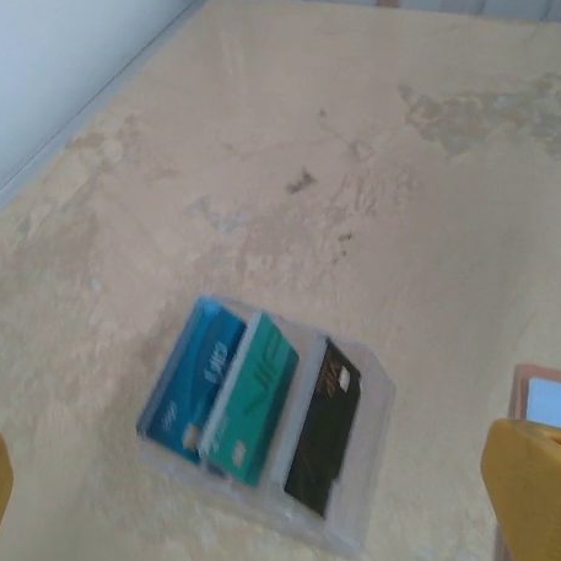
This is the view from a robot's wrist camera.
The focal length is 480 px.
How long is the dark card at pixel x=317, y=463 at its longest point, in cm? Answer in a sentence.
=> At full length, the dark card at pixel x=317, y=463 measures close to 8.6 cm.
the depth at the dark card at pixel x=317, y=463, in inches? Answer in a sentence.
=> Seen from the camera, the dark card at pixel x=317, y=463 lies at a depth of 9.8 in.
